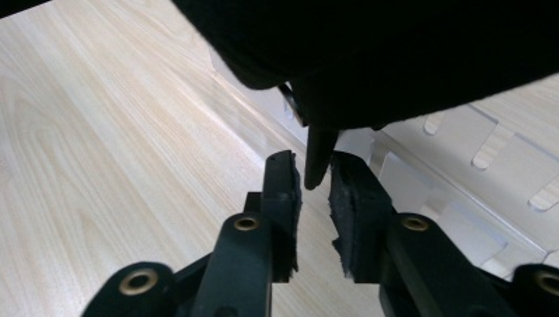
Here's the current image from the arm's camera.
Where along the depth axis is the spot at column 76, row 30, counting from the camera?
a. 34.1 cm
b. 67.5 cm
a. 34.1 cm
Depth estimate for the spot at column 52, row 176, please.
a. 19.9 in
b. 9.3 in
b. 9.3 in
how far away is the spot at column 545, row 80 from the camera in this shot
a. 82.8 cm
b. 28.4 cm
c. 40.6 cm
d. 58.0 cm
b. 28.4 cm
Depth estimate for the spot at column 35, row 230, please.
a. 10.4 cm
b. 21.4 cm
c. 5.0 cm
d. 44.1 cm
b. 21.4 cm
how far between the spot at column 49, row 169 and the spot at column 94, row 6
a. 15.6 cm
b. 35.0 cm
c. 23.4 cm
c. 23.4 cm
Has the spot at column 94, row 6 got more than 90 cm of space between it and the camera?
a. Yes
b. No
b. No
